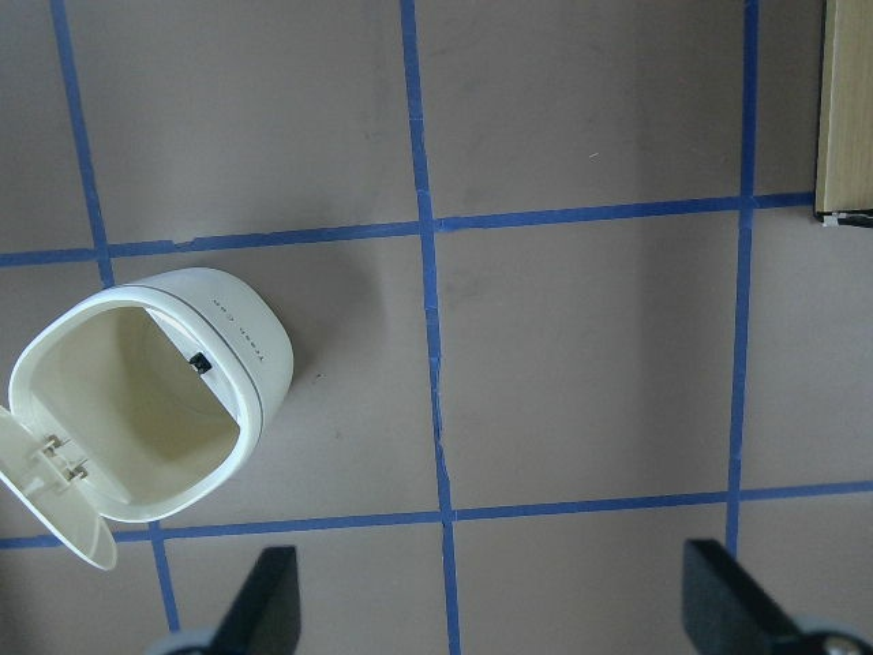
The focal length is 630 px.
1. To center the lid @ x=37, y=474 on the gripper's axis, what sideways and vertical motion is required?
Left by 23.2 centimeters / down by 3.8 centimeters
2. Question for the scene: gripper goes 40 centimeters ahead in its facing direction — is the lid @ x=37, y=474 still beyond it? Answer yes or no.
No
